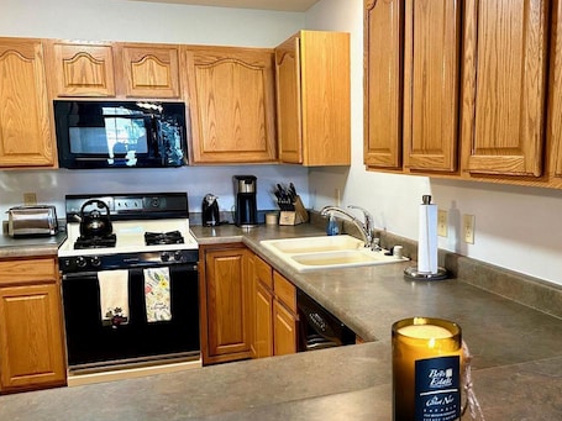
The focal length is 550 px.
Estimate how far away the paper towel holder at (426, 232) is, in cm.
220.3
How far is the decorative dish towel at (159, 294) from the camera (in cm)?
316.0
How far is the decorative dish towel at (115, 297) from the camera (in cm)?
307.4
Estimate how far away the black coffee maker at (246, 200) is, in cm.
374.0
